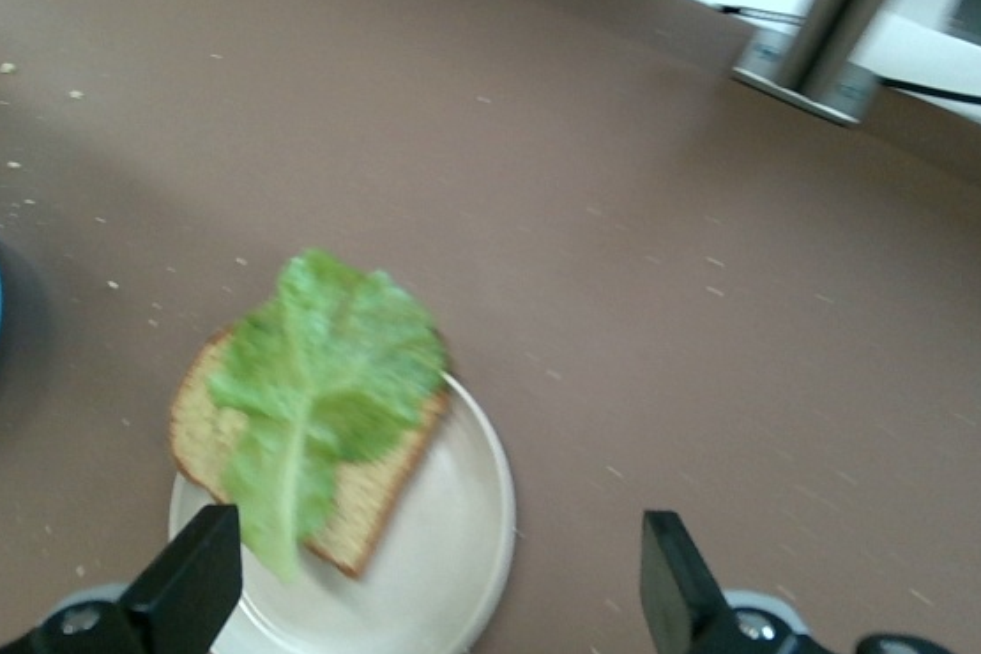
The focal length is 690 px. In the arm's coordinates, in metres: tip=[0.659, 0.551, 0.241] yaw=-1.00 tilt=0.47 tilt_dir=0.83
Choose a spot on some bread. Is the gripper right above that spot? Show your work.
Bread: pixel (386, 474)
Where the gripper would land: (526, 515)
Gap right in the image ≈ -0.078 m
Gap up in the image ≈ 0.024 m
Image right, in the arm's axes = (cos(yaw), sin(yaw)) = (cos(-1.00), sin(-1.00)) = (0.540, -0.841)
Image up, in the arm's axes = (-sin(yaw), cos(yaw)) = (0.841, 0.540)
Move = gap right · image right + gap up · image up = -0.078 · (0.540, -0.841) + 0.024 · (0.841, 0.540) = (-0.022, 0.079) m
New position = tip + move = (0.659, 0.551) + (-0.022, 0.079) = (0.637, 0.630) m
Length of the move = √((-0.022)² + 0.079²) = 0.082 m
Lined up (within 0.02 m)? 0.082 ≥ 0.02, so no
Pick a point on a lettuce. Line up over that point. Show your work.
Lettuce: pixel (320, 380)
Where the gripper would land: (526, 515)
Gap right in the image ≈ -0.112 m
Gap up in the image ≈ 0.075 m
Image right, in the arm's axes = (cos(yaw), sin(yaw)) = (cos(-1.00), sin(-1.00)) = (0.540, -0.841)
Image up, in the arm's axes = (-sin(yaw), cos(yaw)) = (0.841, 0.540)
Move = gap right · image right + gap up · image up = -0.112 · (0.540, -0.841) + 0.075 · (0.841, 0.540) = (0.003, 0.135) m
New position = tip + move = (0.659, 0.551) + (0.003, 0.135) = (0.662, 0.686) m
Length of the move = √(0.003² + 0.135²) = 0.135 m
Already lined up (within 0.02 m)? 0.135 ≥ 0.02, so no
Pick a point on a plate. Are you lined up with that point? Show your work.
Plate: pixel (455, 557)
Where the gripper would land: (526, 515)
Gap right in the image ≈ -0.041 m
Gap up in the image ≈ -0.023 m
Image right, in the arm's axes = (cos(yaw), sin(yaw)) = (cos(-1.00), sin(-1.00)) = (0.540, -0.841)
Image up, in the arm's axes = (-sin(yaw), cos(yaw)) = (0.841, 0.540)
Move = gap right · image right + gap up · image up = -0.041 · (0.540, -0.841) + (-0.023) · (0.841, 0.540) = (-0.041, 0.022) m
New position = tip + move = (0.659, 0.551) + (-0.041, 0.022) = (0.618, 0.573) m
Length of the move = √((-0.041)² + 0.022²) = 0.047 m
Lined up (within 0.02 m)? 0.047 ≥ 0.02, so no
